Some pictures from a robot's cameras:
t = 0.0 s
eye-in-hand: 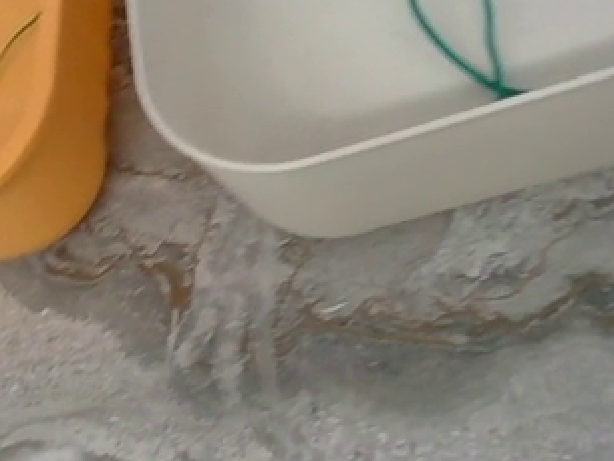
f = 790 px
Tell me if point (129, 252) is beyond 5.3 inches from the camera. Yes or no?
yes
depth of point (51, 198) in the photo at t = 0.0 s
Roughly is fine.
Roughly 12 inches from the viewpoint.
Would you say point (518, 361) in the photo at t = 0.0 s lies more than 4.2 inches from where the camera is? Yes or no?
yes
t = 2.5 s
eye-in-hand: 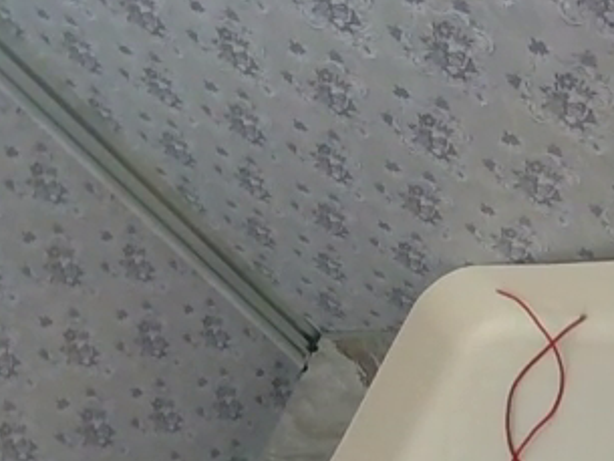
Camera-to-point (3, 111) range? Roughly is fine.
About 31 inches from the camera.
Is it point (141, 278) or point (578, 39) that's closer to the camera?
Looks like point (578, 39).
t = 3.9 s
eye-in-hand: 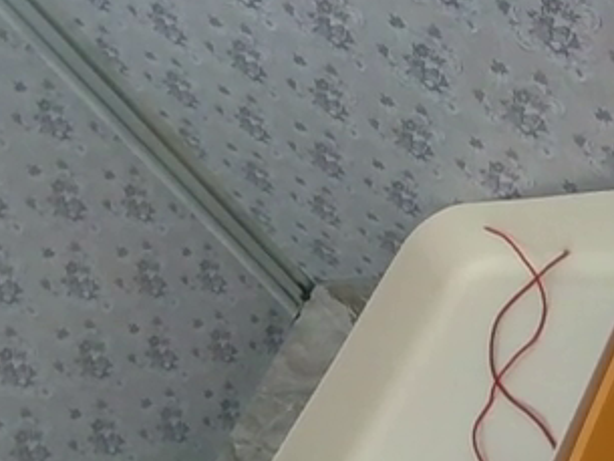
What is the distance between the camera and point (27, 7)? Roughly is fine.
32 inches from the camera.
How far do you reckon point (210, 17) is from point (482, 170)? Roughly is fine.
Approximately 11 inches.
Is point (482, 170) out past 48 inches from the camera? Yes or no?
no
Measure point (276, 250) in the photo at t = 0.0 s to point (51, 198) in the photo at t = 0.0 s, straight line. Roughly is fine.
Estimated: 3 inches.
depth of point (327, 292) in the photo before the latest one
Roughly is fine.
Around 35 inches.
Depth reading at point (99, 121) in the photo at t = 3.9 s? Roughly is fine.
Looks like 35 inches.
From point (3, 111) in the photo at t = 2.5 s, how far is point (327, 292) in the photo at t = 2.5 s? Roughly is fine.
Somewhere around 15 inches.
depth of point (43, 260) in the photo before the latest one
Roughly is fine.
Its depth is about 31 inches.
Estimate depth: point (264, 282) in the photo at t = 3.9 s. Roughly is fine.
Depth: 40 inches.
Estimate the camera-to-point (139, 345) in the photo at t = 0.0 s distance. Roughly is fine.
Somewhere near 12 inches.
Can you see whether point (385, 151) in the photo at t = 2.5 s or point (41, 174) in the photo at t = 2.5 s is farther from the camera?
Point (41, 174) in the photo at t = 2.5 s is deeper.
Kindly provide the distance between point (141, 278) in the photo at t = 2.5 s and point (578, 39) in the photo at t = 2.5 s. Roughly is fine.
They're about 21 inches apart.
